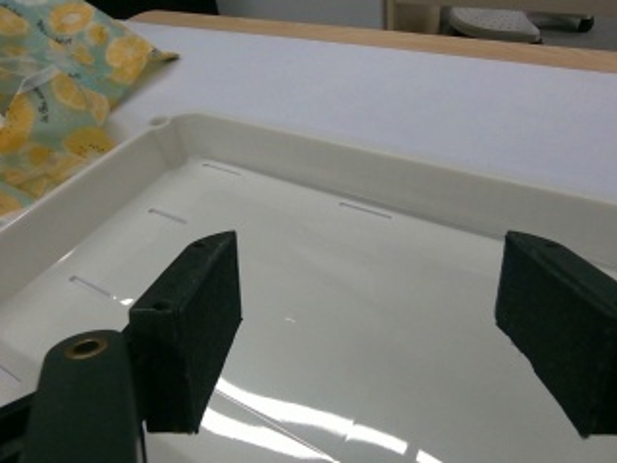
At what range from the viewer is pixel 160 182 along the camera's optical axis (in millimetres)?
306

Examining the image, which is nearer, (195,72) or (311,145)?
(311,145)

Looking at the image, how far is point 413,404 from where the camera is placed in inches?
6.71

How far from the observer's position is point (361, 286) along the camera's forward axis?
0.217 metres

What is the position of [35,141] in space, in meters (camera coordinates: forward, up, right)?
(0.291, 0.060, -0.183)

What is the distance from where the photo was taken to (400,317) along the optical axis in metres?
0.201

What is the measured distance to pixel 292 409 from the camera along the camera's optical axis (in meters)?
0.176

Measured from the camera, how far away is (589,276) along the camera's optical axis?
3.02 inches

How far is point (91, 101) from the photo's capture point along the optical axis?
0.985 ft

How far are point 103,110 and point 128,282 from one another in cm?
14.5

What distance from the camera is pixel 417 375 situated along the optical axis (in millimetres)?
179

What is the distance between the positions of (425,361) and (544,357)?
4.10 inches

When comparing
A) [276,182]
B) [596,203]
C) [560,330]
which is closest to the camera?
[560,330]

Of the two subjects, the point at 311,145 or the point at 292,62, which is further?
the point at 292,62

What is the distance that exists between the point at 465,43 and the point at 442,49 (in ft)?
0.104

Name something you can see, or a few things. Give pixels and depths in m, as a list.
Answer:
- white tray (427, 197): 0.238 m

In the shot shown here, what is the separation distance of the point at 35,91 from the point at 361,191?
0.224 meters

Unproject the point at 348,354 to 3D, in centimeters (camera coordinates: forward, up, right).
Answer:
(19.1, -5.6, 1.8)
